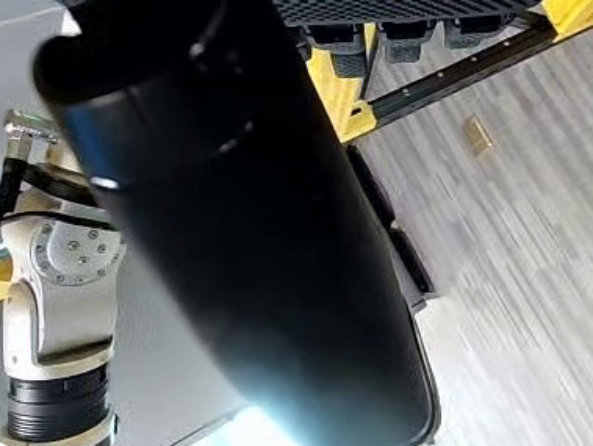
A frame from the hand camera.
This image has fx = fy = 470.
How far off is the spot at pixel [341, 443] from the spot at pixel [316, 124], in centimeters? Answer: The distance is about 6.4 centimeters.
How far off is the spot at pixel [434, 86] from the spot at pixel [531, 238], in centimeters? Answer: The distance is about 84.9 centimeters.
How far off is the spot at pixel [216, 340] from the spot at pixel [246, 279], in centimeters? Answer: The distance is about 1.4 centimeters.
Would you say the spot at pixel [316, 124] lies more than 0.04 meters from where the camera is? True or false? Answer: true
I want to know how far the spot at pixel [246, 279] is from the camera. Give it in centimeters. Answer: About 7.1 centimeters.
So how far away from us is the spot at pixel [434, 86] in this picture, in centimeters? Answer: Looks like 61.6 centimeters.
